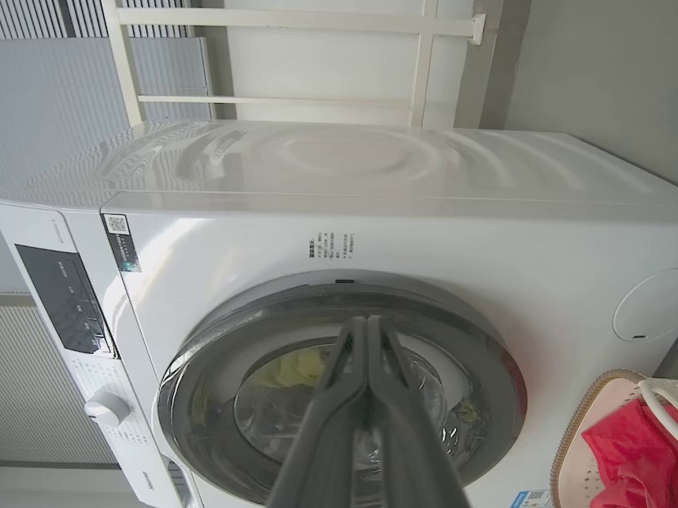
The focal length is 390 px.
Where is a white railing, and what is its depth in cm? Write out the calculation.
Pixel: (424, 25)
Edge pixels: (113, 54), (431, 54)
Size in pixels = 431 - 113 = 318 px
True size ≈ 71.2 cm
Depth = focal length * true size / size in pixels = 390 * 71.2 / 318 = 87.3 cm
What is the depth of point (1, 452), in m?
1.581
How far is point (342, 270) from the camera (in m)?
0.382
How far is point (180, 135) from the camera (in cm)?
54.0
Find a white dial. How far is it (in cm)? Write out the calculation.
Pixel: (105, 406)
Edge pixels: (92, 396), (121, 422)
Size in pixels = sqrt((121 - 92)^2 + (422 - 396)^2) = 39 px
True size ≈ 5.0 cm
Depth = focal length * true size / size in pixels = 390 * 5.0 / 39 = 50.0 cm
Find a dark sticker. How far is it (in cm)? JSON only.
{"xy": [116, 222], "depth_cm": 35.2}
